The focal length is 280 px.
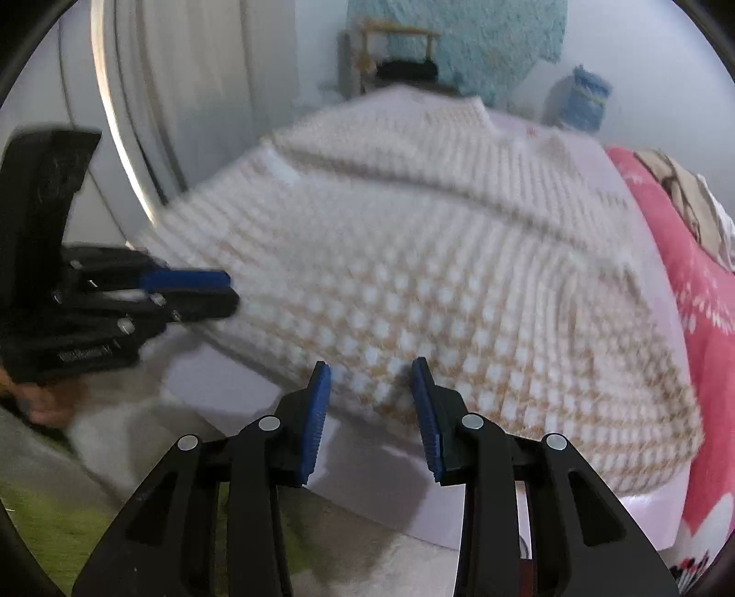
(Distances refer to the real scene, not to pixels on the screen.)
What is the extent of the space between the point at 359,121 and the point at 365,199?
189 millimetres

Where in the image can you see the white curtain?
(152, 92)

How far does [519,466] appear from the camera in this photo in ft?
0.21

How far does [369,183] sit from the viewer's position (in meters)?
0.23

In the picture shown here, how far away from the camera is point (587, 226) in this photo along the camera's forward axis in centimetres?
19.5

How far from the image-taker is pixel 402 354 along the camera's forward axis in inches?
5.08

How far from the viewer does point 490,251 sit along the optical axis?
16.8cm

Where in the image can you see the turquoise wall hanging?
(459,41)

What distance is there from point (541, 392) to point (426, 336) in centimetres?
6.6

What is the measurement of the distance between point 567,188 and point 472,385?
25.9 centimetres

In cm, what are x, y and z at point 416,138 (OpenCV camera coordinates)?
(4.8, -19.2, 28.6)

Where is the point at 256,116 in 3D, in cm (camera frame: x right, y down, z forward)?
(-65.4, -103.3, 121.5)

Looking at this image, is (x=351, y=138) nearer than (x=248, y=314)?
No

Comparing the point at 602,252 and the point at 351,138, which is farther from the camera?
the point at 351,138

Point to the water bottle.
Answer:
(581, 101)

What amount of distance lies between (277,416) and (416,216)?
158mm

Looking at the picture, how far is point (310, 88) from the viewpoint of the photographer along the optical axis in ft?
4.28

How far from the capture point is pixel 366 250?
0.17 meters

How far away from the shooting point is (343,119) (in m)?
0.32

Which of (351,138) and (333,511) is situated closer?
(333,511)
